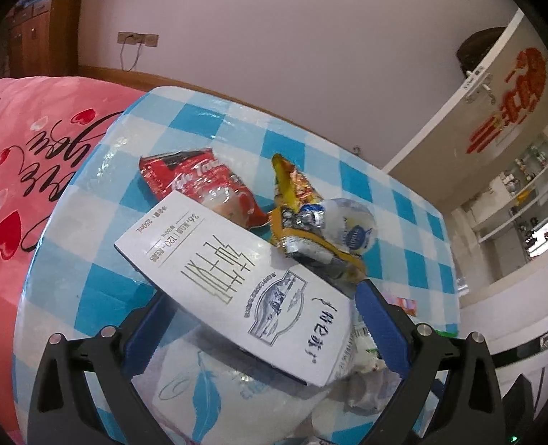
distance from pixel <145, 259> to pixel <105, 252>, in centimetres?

Approx. 7.8 centimetres.

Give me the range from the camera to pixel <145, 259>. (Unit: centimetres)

Approx. 9.5 centimetres.

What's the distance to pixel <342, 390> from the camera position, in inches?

Approx. 5.9 inches.

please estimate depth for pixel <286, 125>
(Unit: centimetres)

Approx. 29.7 centimetres.

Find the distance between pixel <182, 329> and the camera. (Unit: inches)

Approx. 5.3 inches.

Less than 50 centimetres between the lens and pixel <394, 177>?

No.

